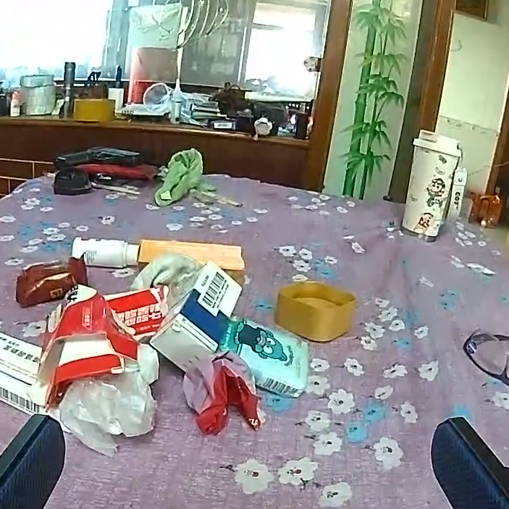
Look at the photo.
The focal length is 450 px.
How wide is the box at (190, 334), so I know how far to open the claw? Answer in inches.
Close to 1.5 inches.
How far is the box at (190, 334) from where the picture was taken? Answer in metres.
0.286 metres, roughly.
